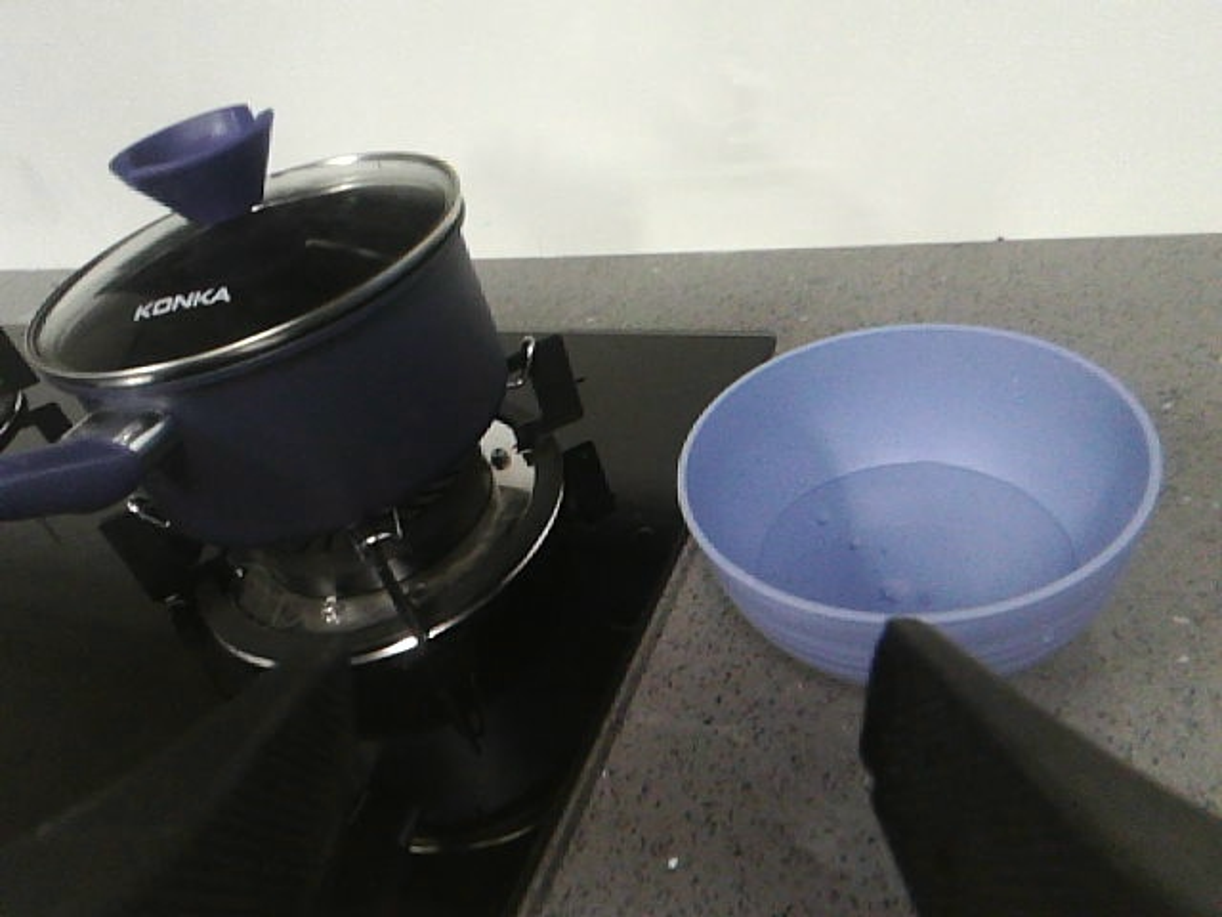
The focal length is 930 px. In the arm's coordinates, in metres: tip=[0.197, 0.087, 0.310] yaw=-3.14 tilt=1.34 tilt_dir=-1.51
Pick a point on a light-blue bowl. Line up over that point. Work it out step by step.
Light-blue bowl: pixel (948, 476)
Where the gripper would land: below the picture
Offset right in the picture ≈ 0.090 m
Offset up in the picture ≈ 0.194 m
Picture right, in the arm's axes = (cos(yaw), sin(yaw)) = (cos(-3.14), sin(-3.14)) = (-1.000, -0.002)
Picture up, in the arm's axes = (-sin(yaw), cos(yaw)) = (0.002, -1.000)
Move = offset right × picture right + offset up × picture up = 0.090 × (-1.000, -0.002) + 0.194 × (0.002, -1.000) = (-0.090, -0.194) m
Goal = tip + move = (0.197, 0.087) + (-0.090, -0.194) = (0.107, -0.107) m
Distance to move = √((-0.090)² + (-0.194)²) = 0.214 m
Already lined up (within 0.02 m)? 0.214 ≥ 0.02, so no
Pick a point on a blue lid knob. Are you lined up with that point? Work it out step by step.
Blue lid knob: pixel (201, 163)
Where the gripper would land: below the picture
Offset right in the picture ≈ -0.143 m
Offset up in the picture ≈ 0.256 m
Picture right, in the arm's axes = (cos(yaw), sin(yaw)) = (cos(-3.14), sin(-3.14)) = (-1.000, -0.002)
Picture up, in the arm's axes = (-sin(yaw), cos(yaw)) = (0.002, -1.000)
Move = offset right × picture right + offset up × picture up = -0.143 × (-1.000, -0.002) + 0.256 × (0.002, -1.000) = (0.144, -0.256) m
Goal = tip + move = (0.197, 0.087) + (0.144, -0.256) = (0.341, -0.169) m
Distance to move = √(0.144² + (-0.256)²) = 0.294 m
Lined up (within 0.02 m)? 0.294 ≥ 0.02, so no
